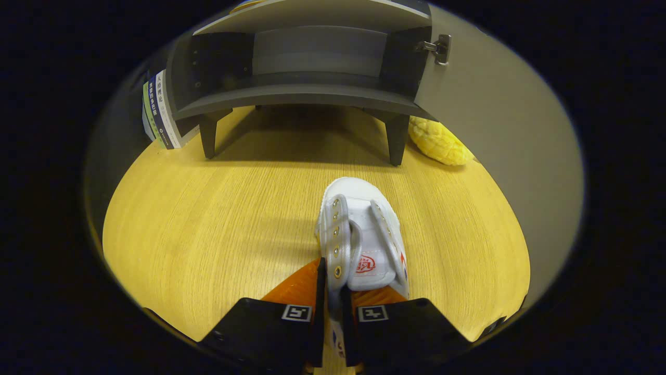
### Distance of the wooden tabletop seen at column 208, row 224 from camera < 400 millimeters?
Yes.

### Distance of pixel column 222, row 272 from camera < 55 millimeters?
No.

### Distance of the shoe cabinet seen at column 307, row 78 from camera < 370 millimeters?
Yes.

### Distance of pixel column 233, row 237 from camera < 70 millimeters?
No.

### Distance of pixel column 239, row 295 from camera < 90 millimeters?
No.

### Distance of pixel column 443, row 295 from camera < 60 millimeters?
No.

